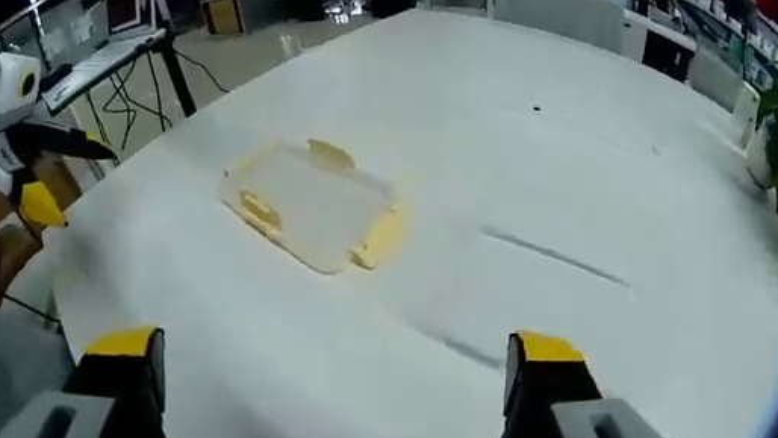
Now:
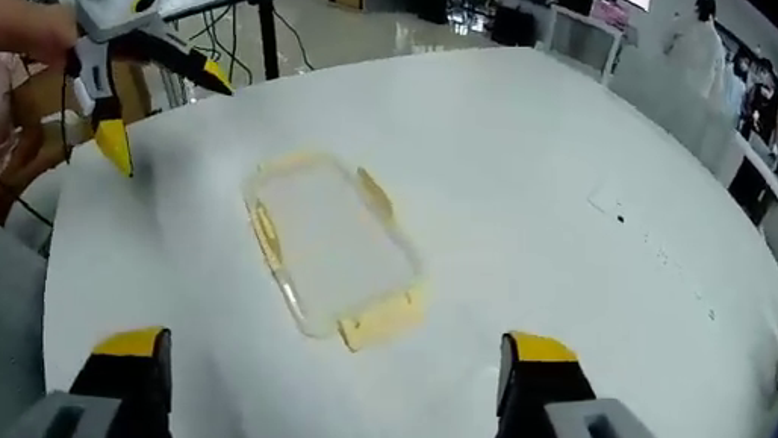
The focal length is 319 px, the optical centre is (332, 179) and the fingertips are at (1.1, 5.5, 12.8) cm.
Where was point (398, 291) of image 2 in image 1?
[383, 210]
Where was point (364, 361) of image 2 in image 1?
[382, 272]
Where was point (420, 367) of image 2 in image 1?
[428, 258]
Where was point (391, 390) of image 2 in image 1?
[416, 283]
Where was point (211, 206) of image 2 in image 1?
[196, 219]
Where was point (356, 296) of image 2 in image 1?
[353, 230]
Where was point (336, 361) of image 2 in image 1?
[360, 282]
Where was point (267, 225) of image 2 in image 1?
[257, 204]
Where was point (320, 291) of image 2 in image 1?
[321, 238]
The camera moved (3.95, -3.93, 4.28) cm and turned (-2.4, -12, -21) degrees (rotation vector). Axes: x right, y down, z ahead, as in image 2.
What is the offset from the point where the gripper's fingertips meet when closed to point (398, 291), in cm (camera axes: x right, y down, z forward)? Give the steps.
Same point in image 1: (383, 210)
Lens distortion: too large to triangulate
Depth by eye ≈ 22.5 cm
Right of the camera ≈ 4.9 cm
Down from the camera ≈ 8.3 cm
Offset = (right, down, depth) − fingertips = (4.9, 8.3, 22.5) − (1.1, 5.5, 12.8) = (3.8, 2.8, 9.7) cm
Between the fingers? no
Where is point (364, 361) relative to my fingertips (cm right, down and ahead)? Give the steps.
Same point in image 1: (382, 272)
Lens distortion: too large to triangulate
Depth by eye ≈ 18.4 cm
Right of the camera ≈ 2.1 cm
Down from the camera ≈ 11.9 cm
Offset = (right, down, depth) − fingertips = (2.1, 11.9, 18.4) − (1.1, 5.5, 12.8) = (1.0, 6.4, 5.6) cm
Between the fingers? no
